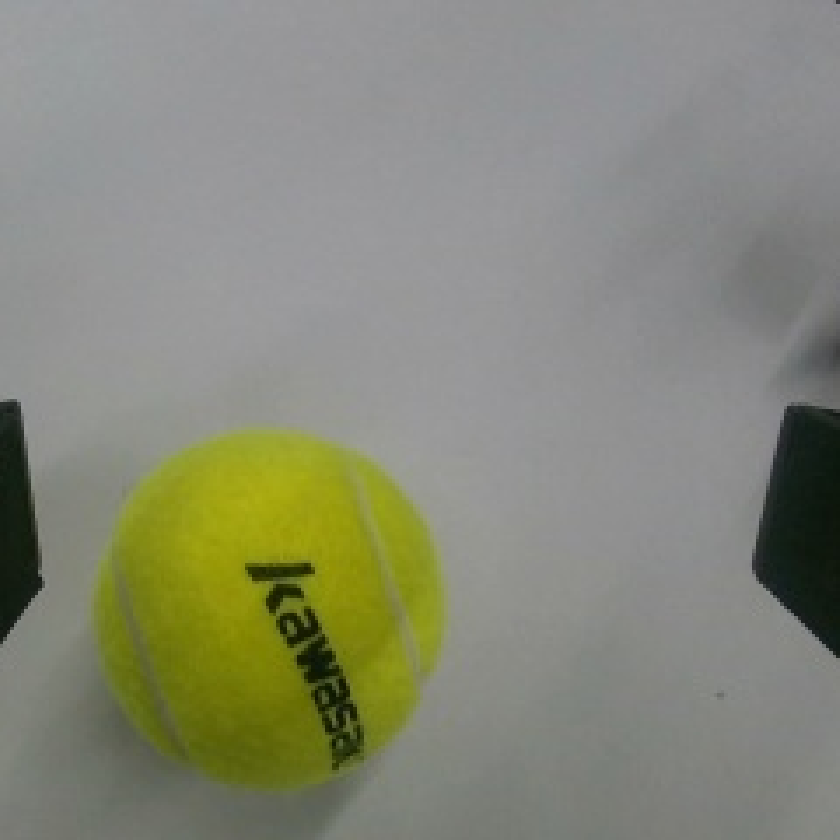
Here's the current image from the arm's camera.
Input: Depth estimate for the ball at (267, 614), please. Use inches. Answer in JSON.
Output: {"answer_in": 4.6}
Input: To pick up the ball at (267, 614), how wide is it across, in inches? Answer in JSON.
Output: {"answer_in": 2.3}
